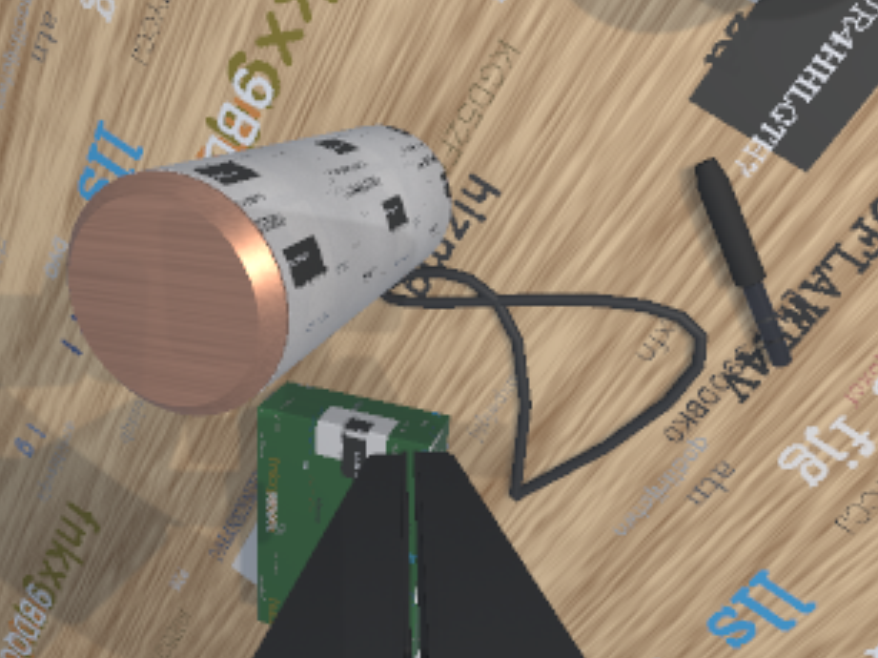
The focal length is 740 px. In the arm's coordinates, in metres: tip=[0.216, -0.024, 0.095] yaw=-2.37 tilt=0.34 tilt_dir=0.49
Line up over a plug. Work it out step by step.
Plug: at (742, 256)
Going straight down, the gripper lands at: (559, 231)
Gap right in the picture ≈ 0.058 m
Gap up in the picture ≈ -0.003 m
Picture right, in the arm's axes = (cos(yaw), sin(yaw)) = (cos(-2.37), sin(-2.37)) = (-0.717, -0.697)
Picture up, in the arm's axes = (-sin(yaw), cos(yaw)) = (0.697, -0.717)
Move = gap right · picture right + gap up · picture up = 0.058 · (-0.717, -0.697) + (-0.003) · (0.697, -0.717) = (-0.044, -0.038) m
Target = tip + move = (0.216, -0.024) + (-0.044, -0.038) = (0.172, -0.062) m
Distance to move = √((-0.044)² + (-0.038)²) = 0.058 m
Lined up to begin with (within 0.02 m)? 0.058 ≥ 0.02, so no
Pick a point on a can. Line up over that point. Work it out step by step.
Can: at (247, 258)
Going straight down, the gripper lands at: (559, 231)
Gap right in the picture ≈ -0.042 m
Gap up in the picture ≈ 0.020 m (as if seen from straight overhead; perspective puts the point's pixel below the landing spot)
Picture right, in the arm's axes = (cos(yaw), sin(yaw)) = (cos(-2.37), sin(-2.37)) = (-0.717, -0.697)
Picture up, in the arm's axes = (-sin(yaw), cos(yaw)) = (0.697, -0.717)
Move = gap right · picture right + gap up · picture up = -0.042 · (-0.717, -0.697) + 0.020 · (0.697, -0.717) = (0.044, 0.015) m
Target = tip + move = (0.216, -0.024) + (0.044, 0.015) = (0.260, -0.009) m
Distance to move = √(0.044² + 0.015²) = 0.046 m
Lined up to begin with (within 0.02 m)? 0.046 ≥ 0.02, so no
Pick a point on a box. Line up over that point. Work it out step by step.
Box: at (318, 470)
Going straight down, the gripper lands at: (559, 231)
Gap right in the picture ≈ -0.084 m
Gap up in the picture ≈ -0.090 m
Picture right, in the arm's axes = (cos(yaw), sin(yaw)) = (cos(-2.37), sin(-2.37)) = (-0.717, -0.697)
Picture up, in the arm's axes = (-sin(yaw), cos(yaw)) = (0.697, -0.717)
Move = gap right · picture right + gap up · picture up = -0.084 · (-0.717, -0.697) + (-0.090) · (0.697, -0.717) = (-0.003, 0.123) m
Target = tip + move = (0.216, -0.024) + (-0.003, 0.123) = (0.213, 0.099) m
Distance to move = √((-0.003)² + 0.123²) = 0.123 m
Lined up to begin with (within 0.02 m)? 0.123 ≥ 0.02, so no
